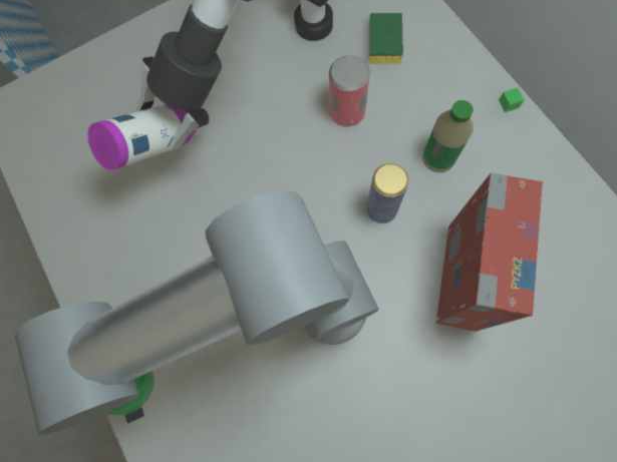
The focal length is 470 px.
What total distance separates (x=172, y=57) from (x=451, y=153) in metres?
0.442

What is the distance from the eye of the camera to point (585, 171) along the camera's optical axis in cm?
80.2

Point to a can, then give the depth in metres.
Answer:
[386,192], 0.668 metres

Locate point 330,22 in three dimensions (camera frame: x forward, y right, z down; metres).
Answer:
(0.882, 0.042, -0.395)

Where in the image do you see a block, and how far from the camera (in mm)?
(511, 99), 819 mm

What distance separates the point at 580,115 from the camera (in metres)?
1.182

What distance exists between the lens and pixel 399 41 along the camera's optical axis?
0.863 m

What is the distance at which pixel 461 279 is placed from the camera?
62.1cm

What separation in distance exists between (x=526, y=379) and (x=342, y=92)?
0.527 meters

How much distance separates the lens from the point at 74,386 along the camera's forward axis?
38.6cm

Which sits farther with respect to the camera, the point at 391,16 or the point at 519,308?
the point at 391,16

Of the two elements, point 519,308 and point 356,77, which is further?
point 356,77

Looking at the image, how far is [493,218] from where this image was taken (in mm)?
558

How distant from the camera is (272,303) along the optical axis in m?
0.316

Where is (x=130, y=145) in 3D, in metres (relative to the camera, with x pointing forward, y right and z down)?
(0.631, -0.241, -0.116)

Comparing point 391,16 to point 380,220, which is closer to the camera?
point 380,220

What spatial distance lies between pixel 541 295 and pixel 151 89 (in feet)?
2.166

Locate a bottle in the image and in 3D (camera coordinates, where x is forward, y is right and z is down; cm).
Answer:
(448, 137), at (70.5, 21.2, -14.1)

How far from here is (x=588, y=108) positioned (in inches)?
45.16

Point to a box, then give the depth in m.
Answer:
[492, 256], 0.545 m

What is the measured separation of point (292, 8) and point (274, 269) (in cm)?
77.4
